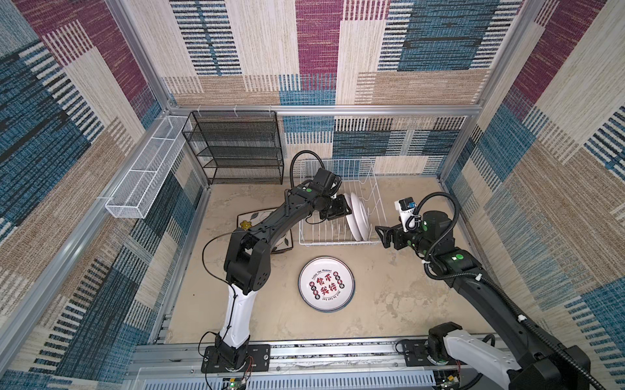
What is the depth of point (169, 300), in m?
0.920
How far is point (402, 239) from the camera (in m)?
0.706
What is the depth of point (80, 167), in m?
0.601
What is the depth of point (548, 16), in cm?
69.1
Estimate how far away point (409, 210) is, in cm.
67.9
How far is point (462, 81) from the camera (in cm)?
89.6
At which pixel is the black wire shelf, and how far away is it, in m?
(231, 147), 1.112 m
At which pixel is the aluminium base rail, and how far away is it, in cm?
(366, 365), 74.1 cm
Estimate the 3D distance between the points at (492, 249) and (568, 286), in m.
0.286
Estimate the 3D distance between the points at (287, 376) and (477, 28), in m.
1.206
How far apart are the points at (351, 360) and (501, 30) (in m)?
1.130
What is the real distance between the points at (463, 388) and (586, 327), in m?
0.344
